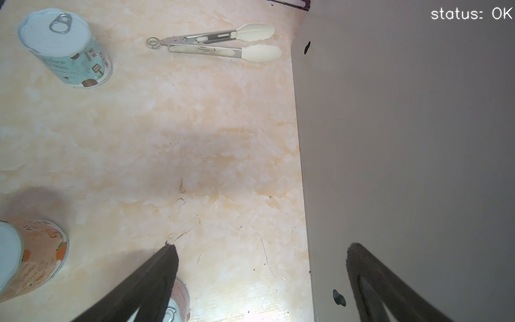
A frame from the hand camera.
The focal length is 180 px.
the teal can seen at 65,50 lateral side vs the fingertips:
Left
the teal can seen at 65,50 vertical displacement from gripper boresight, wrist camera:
94 millimetres up
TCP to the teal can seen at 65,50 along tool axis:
206 millimetres
